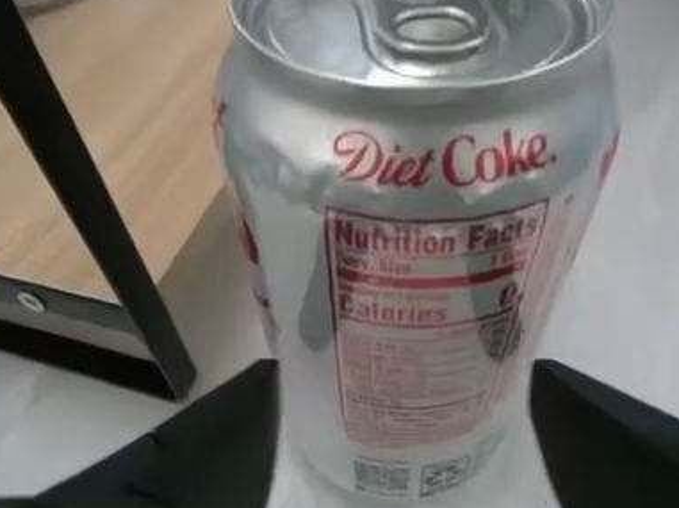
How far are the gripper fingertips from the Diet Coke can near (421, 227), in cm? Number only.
3.9
